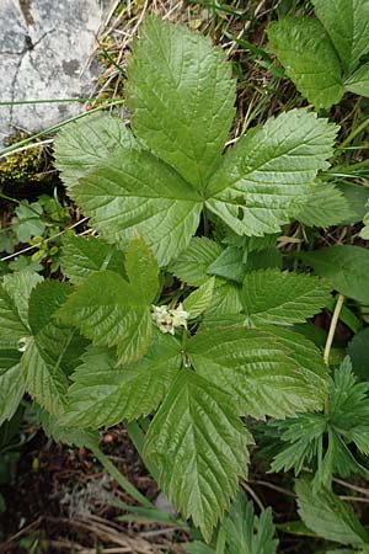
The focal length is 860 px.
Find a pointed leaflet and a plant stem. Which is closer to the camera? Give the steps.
Pointed leaflet: pixel (181, 97), depth ≈ 35.2 cm
Plant stem: pixel (333, 328), depth ≈ 41.4 cm
Comparison: 35.2 < 41.4
Closer: pointed leaflet
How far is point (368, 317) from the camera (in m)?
0.431
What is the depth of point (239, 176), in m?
0.359
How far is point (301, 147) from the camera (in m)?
0.351
